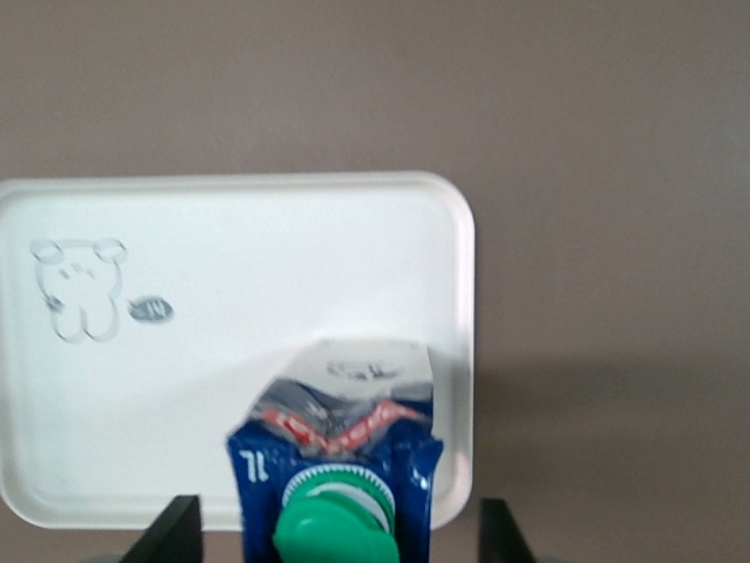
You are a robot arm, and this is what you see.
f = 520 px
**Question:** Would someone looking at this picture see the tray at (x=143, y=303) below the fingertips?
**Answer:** No.

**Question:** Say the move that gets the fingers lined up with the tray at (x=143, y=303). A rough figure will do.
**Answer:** Left: 0.14 m, up: 0.05 m.

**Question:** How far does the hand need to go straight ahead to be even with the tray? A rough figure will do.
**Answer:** 0.17 m.

